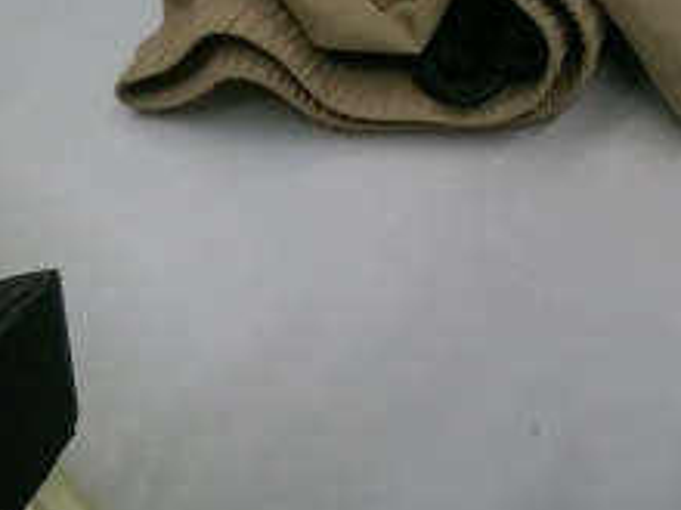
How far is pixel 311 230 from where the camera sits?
0.239 metres

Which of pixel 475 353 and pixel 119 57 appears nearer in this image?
pixel 475 353

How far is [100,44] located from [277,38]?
0.115 metres

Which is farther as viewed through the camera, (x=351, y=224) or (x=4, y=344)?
(x=351, y=224)

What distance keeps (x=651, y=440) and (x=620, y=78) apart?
147 millimetres

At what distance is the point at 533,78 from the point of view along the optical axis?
24.9 centimetres

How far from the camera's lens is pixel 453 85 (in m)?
0.250

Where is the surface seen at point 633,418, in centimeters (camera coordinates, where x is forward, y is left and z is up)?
(18.7, -8.3, -4.7)

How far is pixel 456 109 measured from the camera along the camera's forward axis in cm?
25.4

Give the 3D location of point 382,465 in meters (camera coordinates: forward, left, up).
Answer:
(0.187, -0.012, -0.060)

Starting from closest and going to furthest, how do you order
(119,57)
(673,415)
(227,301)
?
(673,415)
(227,301)
(119,57)

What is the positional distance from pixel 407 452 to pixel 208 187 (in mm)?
127

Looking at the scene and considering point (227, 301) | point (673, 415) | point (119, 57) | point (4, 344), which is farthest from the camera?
point (119, 57)

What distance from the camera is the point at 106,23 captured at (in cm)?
32.9

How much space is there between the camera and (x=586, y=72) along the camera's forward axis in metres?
0.237

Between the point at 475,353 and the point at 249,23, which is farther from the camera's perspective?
the point at 249,23

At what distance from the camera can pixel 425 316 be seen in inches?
8.40

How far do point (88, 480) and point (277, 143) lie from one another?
0.459 ft

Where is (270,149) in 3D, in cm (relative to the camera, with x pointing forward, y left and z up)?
(26.4, 2.7, 4.1)

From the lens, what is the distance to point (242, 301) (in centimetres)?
22.5

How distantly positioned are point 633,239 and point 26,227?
21.9cm

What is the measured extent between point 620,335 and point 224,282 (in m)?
0.129

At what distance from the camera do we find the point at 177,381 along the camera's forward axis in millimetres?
211
